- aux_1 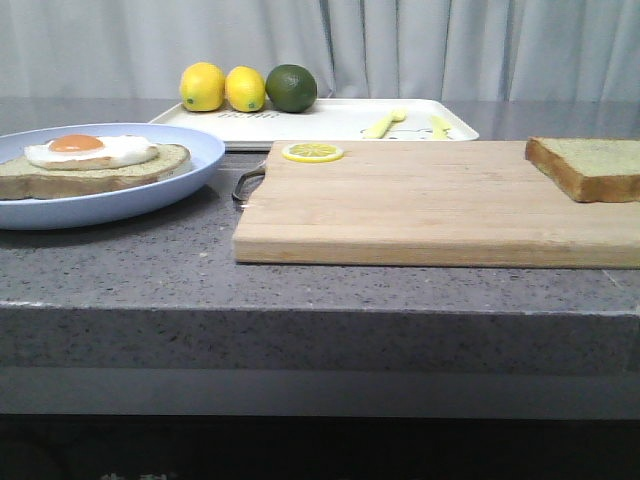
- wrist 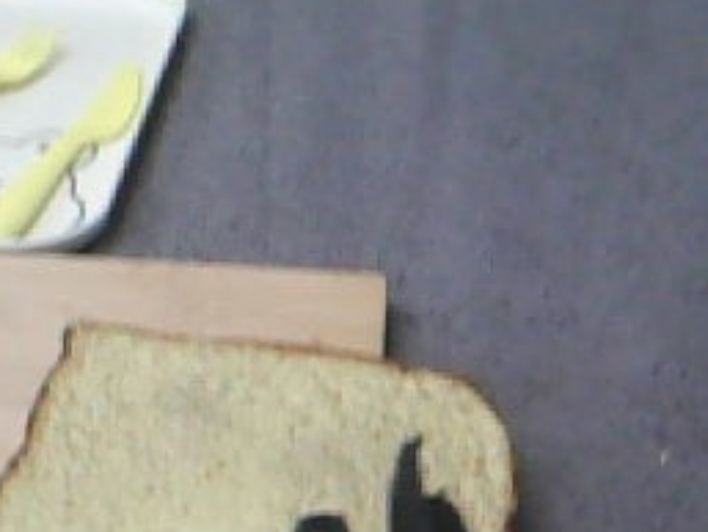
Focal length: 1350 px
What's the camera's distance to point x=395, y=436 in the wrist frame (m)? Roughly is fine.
0.39
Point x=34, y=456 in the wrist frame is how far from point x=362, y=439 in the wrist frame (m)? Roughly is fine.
0.09
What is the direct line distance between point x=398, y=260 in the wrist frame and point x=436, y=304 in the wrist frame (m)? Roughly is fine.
0.03
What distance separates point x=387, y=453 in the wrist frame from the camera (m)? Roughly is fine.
0.39
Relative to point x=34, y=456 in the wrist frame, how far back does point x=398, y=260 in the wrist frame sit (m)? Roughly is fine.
0.15
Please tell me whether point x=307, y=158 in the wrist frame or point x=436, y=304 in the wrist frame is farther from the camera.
point x=307, y=158 in the wrist frame
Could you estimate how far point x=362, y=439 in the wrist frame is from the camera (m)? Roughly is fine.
0.39
